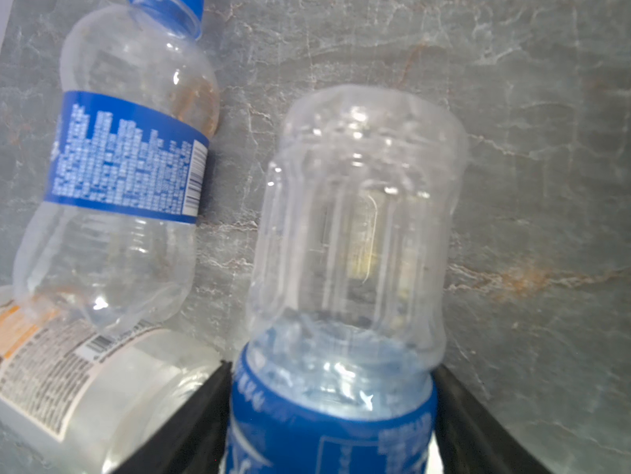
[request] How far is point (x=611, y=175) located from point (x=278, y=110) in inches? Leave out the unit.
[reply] 5.6
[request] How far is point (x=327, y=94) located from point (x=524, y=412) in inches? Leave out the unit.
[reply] 5.9
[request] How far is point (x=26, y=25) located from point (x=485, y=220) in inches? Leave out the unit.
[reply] 14.5
